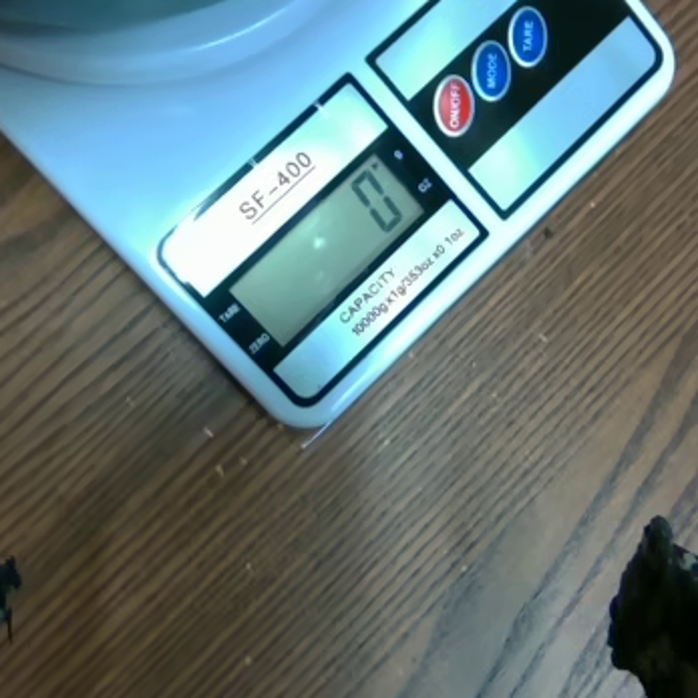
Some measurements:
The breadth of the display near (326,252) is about 2.0 cm.
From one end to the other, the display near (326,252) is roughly 5.0 cm.
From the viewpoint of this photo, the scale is 16.3 cm away.
